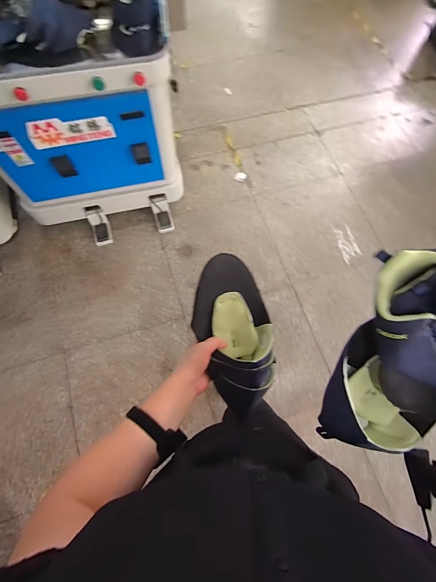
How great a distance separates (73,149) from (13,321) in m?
0.884

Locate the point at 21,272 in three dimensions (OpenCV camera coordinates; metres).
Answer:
(-1.028, -0.095, 1.486)

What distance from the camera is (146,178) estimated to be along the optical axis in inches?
54.07

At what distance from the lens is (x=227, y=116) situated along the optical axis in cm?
202.3

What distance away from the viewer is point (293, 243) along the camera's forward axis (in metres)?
1.636

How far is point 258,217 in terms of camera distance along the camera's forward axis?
5.581 ft

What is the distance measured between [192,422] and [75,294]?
874mm

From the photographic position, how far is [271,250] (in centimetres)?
161.6

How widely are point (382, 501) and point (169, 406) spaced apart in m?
1.297

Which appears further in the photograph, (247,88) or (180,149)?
(247,88)

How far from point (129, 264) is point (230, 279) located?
1.136 meters

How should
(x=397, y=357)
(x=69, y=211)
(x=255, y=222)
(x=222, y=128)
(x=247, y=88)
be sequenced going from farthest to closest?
(x=247, y=88) → (x=222, y=128) → (x=255, y=222) → (x=69, y=211) → (x=397, y=357)

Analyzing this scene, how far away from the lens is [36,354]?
4.470ft

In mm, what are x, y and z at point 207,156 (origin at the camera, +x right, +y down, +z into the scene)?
(-66, -864, 1832)

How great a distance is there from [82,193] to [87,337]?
2.316 ft

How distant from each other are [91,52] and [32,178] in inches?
21.54

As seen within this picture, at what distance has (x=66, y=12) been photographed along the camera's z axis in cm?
83.7

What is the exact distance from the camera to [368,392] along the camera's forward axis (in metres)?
0.405

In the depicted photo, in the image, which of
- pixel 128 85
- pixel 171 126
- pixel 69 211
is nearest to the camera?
pixel 128 85

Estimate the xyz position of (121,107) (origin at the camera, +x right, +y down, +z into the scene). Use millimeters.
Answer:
(-359, -677, 1053)

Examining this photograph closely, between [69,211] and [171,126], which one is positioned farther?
[69,211]

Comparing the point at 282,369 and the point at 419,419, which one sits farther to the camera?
the point at 282,369

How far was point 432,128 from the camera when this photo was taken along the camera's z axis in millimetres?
2156
